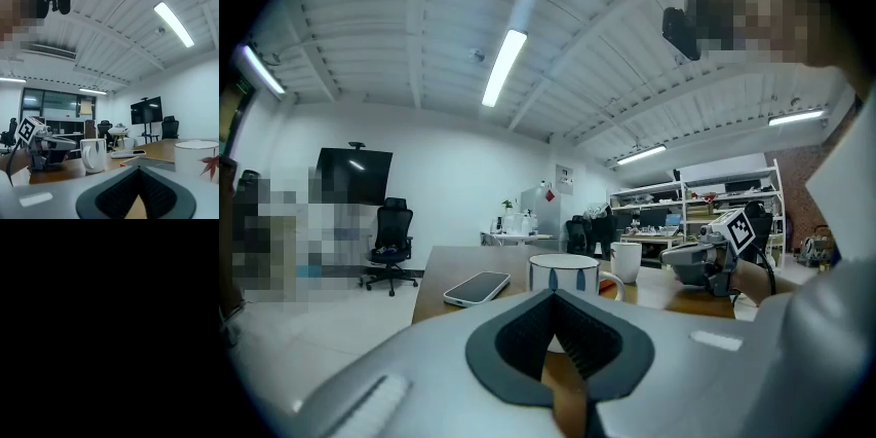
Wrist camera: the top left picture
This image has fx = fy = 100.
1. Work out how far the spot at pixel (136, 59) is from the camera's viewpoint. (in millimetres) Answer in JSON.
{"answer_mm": 2838}
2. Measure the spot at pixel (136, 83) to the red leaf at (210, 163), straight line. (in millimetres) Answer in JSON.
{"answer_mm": 4140}
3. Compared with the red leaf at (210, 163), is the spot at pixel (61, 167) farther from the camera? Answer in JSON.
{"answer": true}
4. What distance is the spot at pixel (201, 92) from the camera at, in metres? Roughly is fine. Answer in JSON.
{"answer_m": 1.71}
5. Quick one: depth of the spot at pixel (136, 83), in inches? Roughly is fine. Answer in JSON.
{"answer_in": 155}
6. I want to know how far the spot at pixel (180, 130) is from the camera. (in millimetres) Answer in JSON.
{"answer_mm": 2119}
